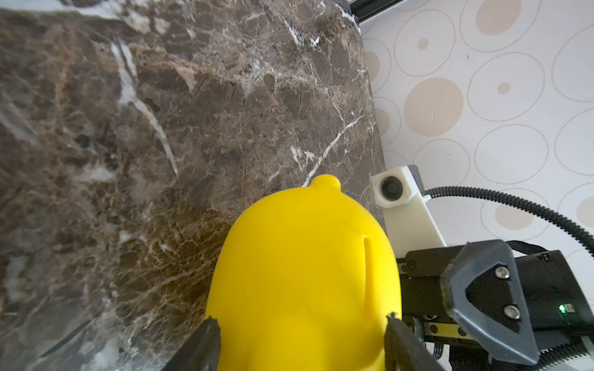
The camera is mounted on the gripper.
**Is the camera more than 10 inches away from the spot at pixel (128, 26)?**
no

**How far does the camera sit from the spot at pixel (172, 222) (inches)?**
5.7 inches

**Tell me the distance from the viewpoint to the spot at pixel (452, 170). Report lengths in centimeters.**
50.2 centimeters

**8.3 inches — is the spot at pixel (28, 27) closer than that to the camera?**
yes

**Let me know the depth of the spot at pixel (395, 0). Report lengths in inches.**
18.1 inches

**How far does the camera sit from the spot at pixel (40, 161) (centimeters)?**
10.4 centimeters

